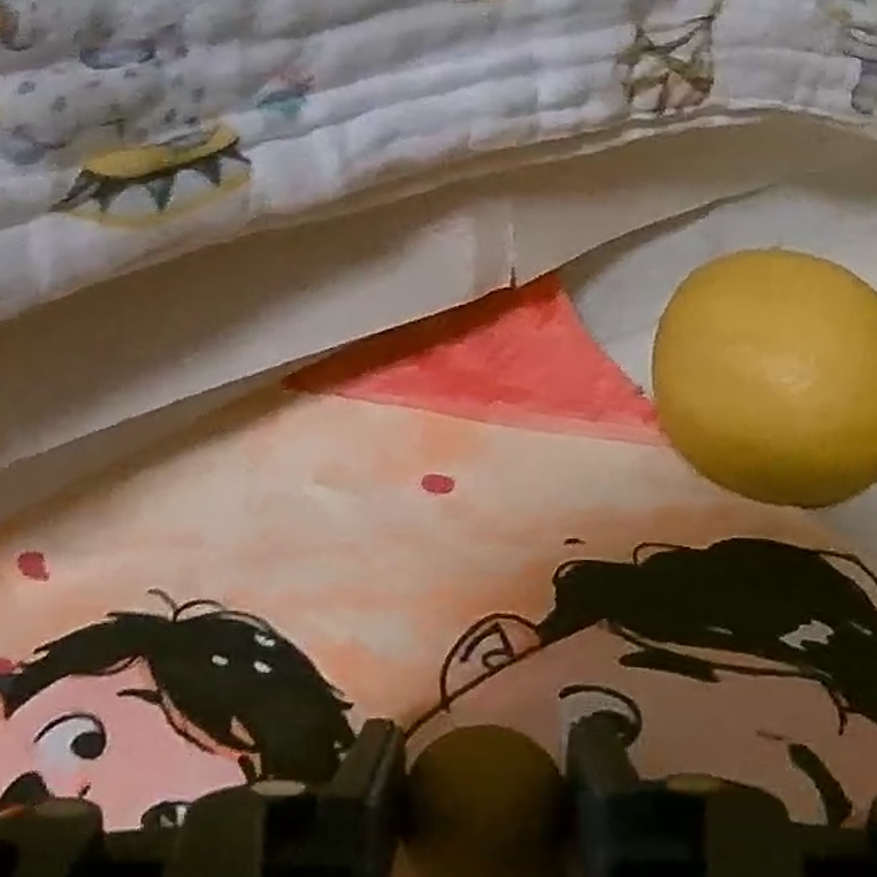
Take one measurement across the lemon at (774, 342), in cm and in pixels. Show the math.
Real span ≈ 5.8 cm
Endpoints: (751, 250), (816, 508)
Span in pixels = √((816 − 751)² + (508 − 250)²) = 266 px
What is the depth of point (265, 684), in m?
0.189
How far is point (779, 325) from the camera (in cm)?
19.7
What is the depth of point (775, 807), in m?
0.097
